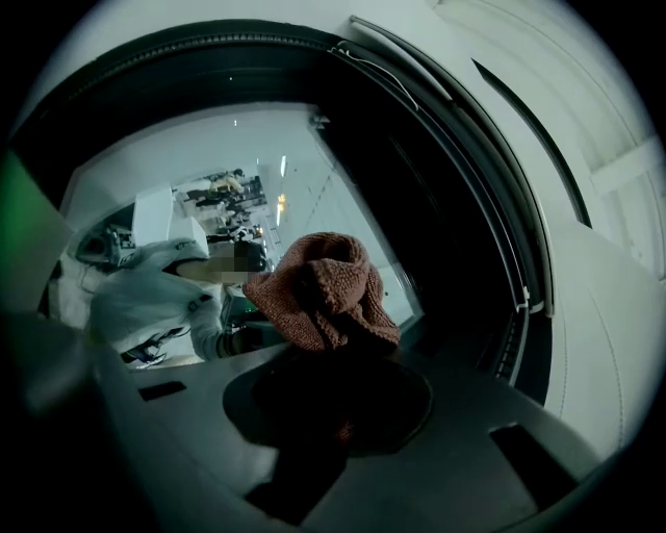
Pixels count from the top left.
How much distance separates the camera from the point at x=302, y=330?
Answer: Roughly 8.3 centimeters
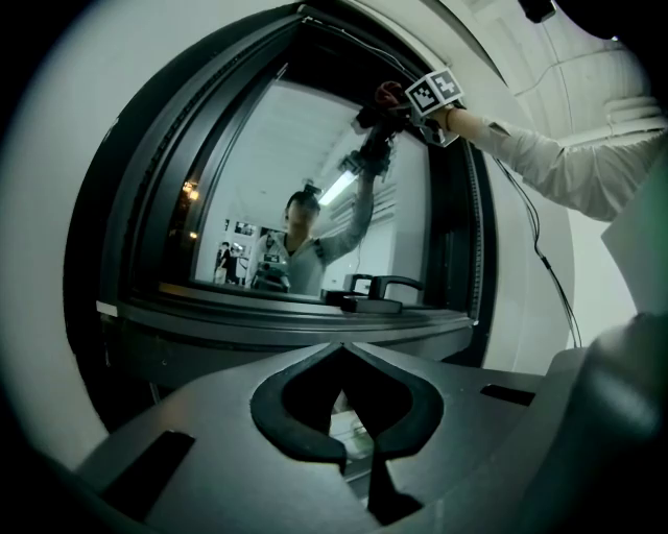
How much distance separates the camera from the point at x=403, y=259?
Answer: Roughly 65.5 centimeters
